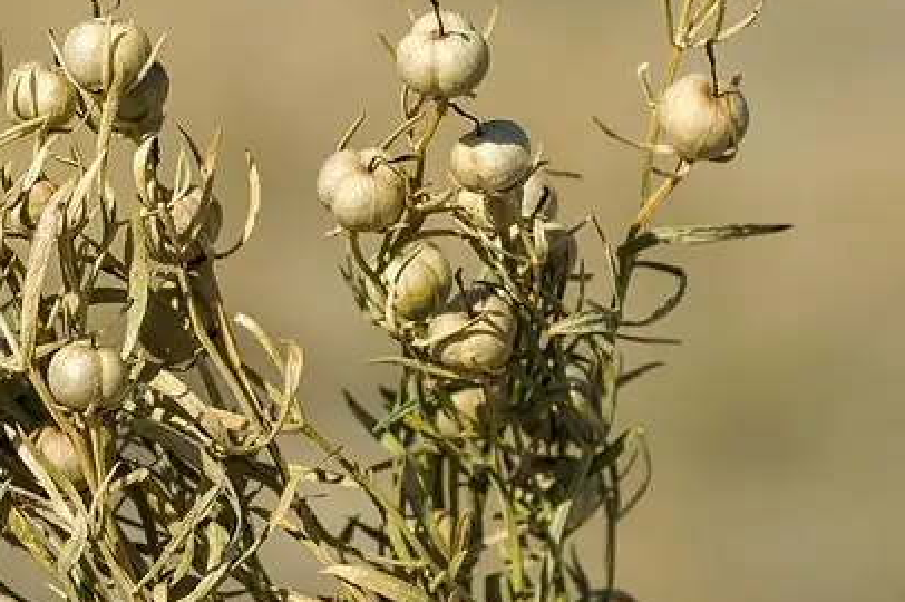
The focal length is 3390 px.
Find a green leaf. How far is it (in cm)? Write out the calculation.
Location: (698, 235)
Endpoints: (623, 244), (792, 226)
Apparent size = √((792 - 623)² + (244 - 226)²) = 170 px
True size ≈ 1.7 cm
Distance = focal length · true size / apparent size = 3390 · 1.7 / 170 = 33.9 cm
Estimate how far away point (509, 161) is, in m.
0.308
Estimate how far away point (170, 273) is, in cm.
31.3
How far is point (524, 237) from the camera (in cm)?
31.8
